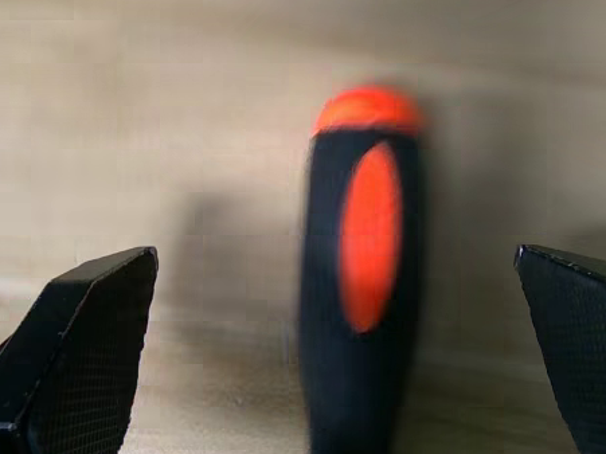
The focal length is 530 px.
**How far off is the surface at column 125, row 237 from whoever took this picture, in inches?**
4.7 in.

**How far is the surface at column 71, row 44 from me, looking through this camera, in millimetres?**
133 mm.

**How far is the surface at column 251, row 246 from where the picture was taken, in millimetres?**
117 mm.

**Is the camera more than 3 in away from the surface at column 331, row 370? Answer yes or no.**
Yes.

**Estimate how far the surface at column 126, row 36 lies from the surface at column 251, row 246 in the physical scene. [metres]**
0.065 m.

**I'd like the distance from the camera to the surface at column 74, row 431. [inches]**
2.6 in.

